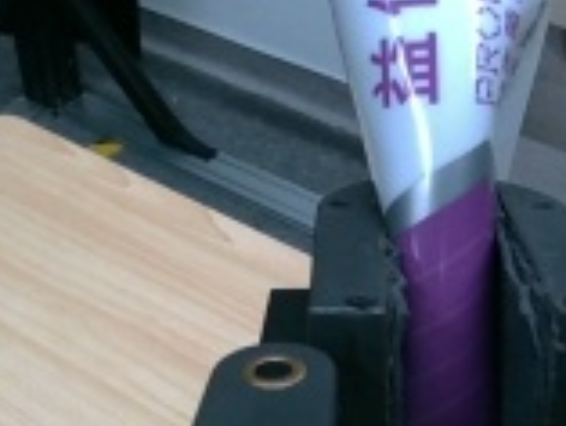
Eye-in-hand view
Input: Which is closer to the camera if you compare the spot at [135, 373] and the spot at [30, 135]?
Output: The spot at [135, 373] is closer.
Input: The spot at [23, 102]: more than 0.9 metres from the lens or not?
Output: Yes.
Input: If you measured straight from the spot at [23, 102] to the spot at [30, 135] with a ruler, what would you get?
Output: approx 1.150 metres
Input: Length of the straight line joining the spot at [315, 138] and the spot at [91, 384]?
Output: Somewhere around 1.205 metres.
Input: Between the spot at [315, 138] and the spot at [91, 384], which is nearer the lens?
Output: The closer one is the spot at [91, 384].
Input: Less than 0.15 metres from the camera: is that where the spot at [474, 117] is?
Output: Yes.
